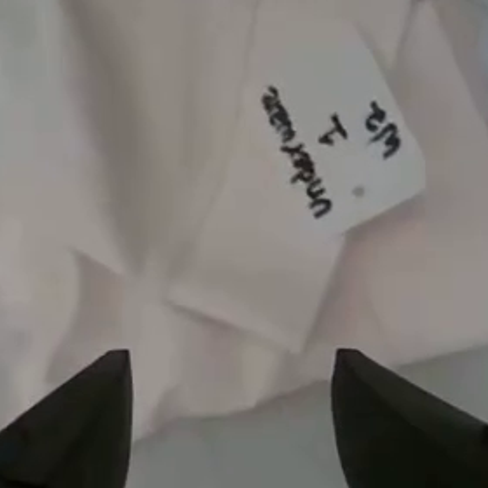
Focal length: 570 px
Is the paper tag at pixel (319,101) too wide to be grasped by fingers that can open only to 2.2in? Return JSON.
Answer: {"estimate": false}
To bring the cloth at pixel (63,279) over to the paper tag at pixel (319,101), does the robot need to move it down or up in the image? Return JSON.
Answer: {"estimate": "up"}
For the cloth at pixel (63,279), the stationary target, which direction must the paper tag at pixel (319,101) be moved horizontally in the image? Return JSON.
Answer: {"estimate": "left"}
